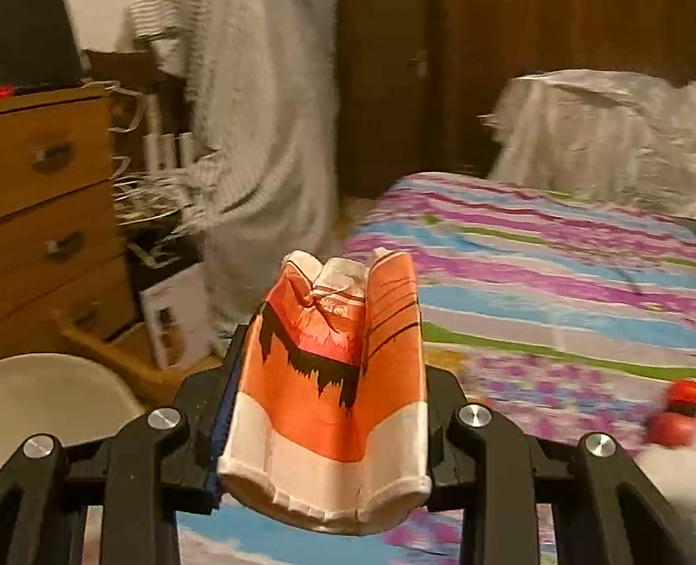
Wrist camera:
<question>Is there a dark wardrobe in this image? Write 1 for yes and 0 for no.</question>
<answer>1</answer>
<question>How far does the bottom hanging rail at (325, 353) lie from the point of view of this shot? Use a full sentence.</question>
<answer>I don't see any bottom hanging rail in this image.</answer>
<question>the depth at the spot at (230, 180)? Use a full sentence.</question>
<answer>The spot at (230, 180) is at a depth of 1175 mm.</answer>
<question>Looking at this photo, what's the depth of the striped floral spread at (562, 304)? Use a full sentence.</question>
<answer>The z-distance from the camera to the striped floral spread at (562, 304) is 578 mm.</answer>
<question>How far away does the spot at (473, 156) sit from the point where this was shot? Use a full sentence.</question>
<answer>The scene depth at the spot at (473, 156) is 1933 mm.</answer>
